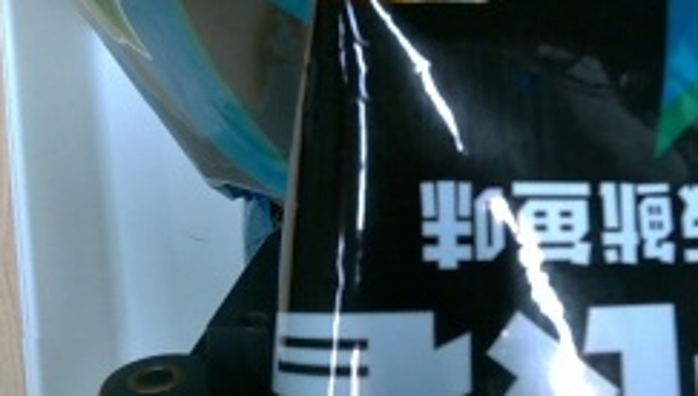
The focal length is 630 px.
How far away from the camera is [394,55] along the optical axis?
61mm

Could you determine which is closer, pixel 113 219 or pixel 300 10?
pixel 300 10

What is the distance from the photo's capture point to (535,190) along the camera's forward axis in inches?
2.33

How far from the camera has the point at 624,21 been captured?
0.199 ft

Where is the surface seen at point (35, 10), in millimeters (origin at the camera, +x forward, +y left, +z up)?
(211, 96, 59)

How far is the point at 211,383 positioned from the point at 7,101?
0.508ft

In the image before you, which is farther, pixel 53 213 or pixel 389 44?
pixel 53 213

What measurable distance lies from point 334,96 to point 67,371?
0.169 metres

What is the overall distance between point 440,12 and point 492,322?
0.031 metres

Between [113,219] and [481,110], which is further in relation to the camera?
[113,219]

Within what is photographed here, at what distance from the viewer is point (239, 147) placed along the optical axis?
105 mm

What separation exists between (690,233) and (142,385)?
0.065 m

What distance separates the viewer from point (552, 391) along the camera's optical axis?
57 mm

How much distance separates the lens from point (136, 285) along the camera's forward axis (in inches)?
8.53

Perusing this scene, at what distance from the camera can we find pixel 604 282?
5.8 centimetres

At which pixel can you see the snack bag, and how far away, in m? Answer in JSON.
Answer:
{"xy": [541, 236], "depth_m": 0.059}

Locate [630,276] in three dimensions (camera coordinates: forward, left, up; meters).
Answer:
(0.058, -0.028, -0.008)

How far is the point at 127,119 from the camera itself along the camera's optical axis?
22.8 centimetres
